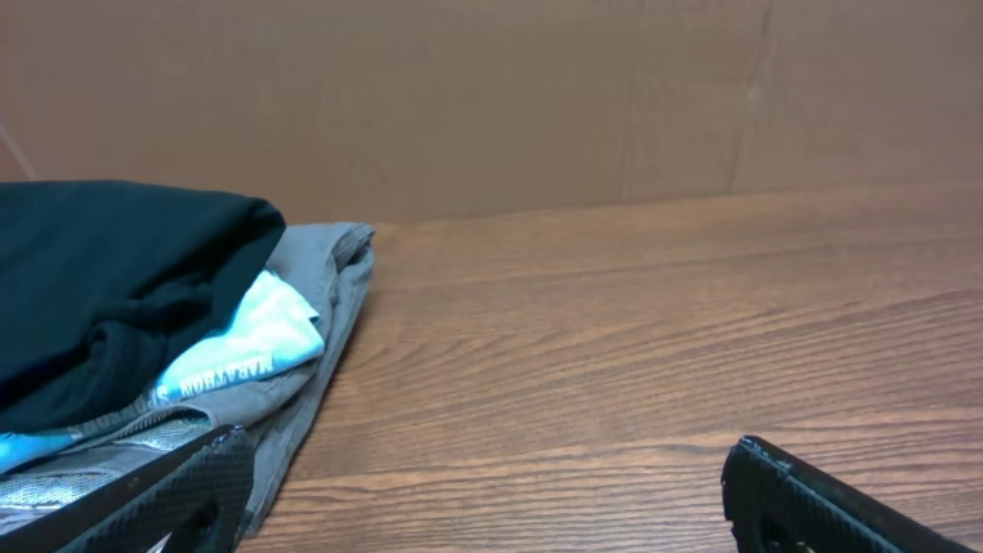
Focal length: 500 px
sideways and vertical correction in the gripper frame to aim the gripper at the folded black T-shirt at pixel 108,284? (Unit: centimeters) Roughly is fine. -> left by 21 / down by 5
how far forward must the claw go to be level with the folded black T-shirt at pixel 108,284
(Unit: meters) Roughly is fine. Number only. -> 0.16
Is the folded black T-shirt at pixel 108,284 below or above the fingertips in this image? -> above
